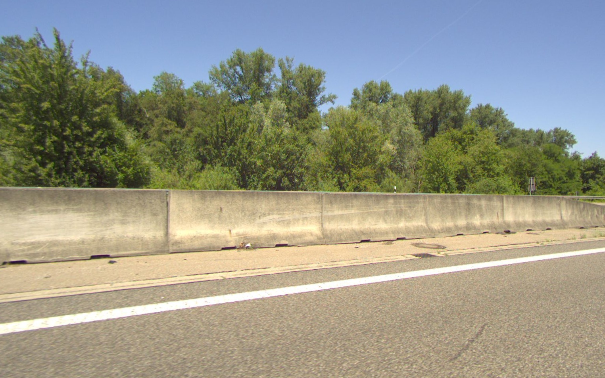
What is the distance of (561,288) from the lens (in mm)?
5686

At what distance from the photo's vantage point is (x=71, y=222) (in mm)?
6713

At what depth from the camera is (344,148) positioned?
39390 millimetres

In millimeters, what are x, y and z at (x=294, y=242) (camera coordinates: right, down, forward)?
(-184, 1148, 8693)

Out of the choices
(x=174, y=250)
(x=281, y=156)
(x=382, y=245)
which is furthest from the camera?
(x=281, y=156)

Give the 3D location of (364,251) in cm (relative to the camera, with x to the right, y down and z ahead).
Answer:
(130, 126, 821)

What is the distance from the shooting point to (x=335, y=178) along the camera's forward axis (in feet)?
126

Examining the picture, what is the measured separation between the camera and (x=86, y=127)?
2429 centimetres

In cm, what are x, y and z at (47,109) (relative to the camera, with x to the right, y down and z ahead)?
(-1528, -459, 2348)

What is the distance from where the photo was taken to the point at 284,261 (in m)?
6.96

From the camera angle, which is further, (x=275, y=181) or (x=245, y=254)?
(x=275, y=181)

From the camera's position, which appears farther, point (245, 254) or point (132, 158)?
point (132, 158)

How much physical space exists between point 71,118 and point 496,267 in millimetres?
25150

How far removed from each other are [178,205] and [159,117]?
7143 centimetres

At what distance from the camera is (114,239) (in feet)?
23.1

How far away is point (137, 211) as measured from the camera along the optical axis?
7.24 m

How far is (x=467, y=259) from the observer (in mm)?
7738

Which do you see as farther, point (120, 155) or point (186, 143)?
point (186, 143)

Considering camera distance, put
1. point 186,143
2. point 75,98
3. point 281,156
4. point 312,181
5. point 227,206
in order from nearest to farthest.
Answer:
point 227,206
point 75,98
point 281,156
point 186,143
point 312,181

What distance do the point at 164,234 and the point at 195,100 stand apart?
74.1 meters

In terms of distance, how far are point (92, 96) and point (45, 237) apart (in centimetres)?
2198

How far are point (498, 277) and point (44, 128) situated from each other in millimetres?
26646

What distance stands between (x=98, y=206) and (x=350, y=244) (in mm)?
5202
